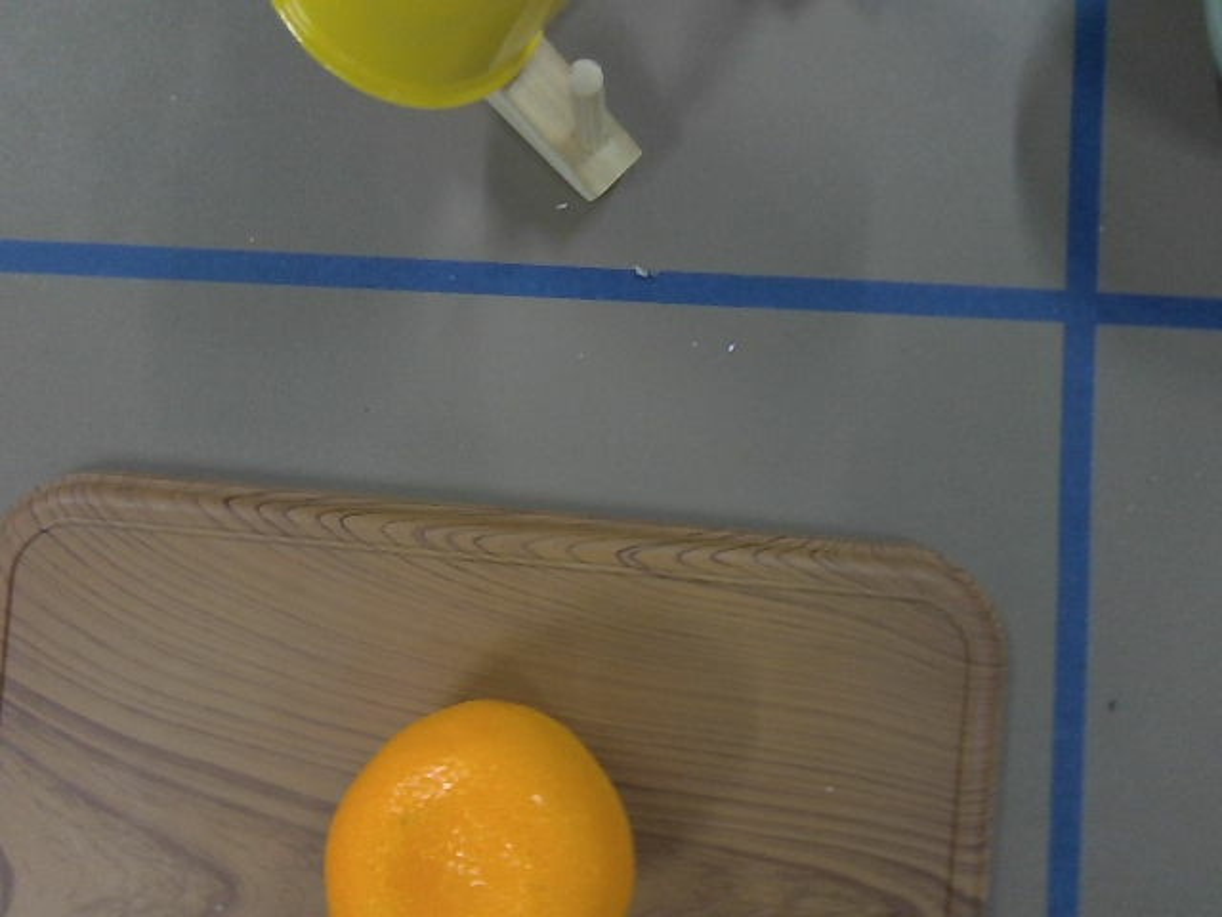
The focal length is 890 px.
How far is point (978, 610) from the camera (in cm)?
25.0
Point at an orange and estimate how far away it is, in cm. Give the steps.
Location: (482, 812)
Opposite edges: (338, 808), (623, 808)
Span in the image = 623 - 338 = 285 px
Actual span ≈ 7.3 cm
Depth = focal length × actual span / span in the image = 890 × 7.3 / 285 = 22.8 cm
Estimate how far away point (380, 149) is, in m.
0.264
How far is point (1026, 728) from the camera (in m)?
0.260
